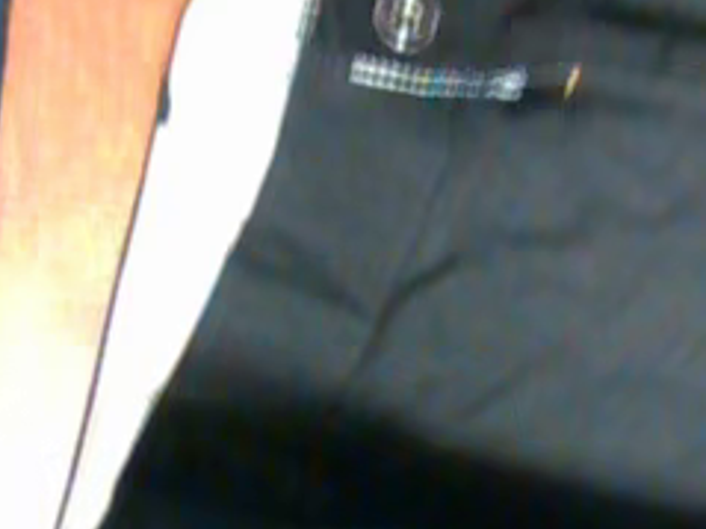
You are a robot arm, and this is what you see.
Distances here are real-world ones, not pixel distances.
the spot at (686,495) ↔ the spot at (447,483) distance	6.9 cm
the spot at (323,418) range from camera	25.4 cm
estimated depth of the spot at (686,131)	24.8 cm
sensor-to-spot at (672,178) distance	25.0 cm
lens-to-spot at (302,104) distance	24.3 cm
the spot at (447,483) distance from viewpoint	25.6 cm
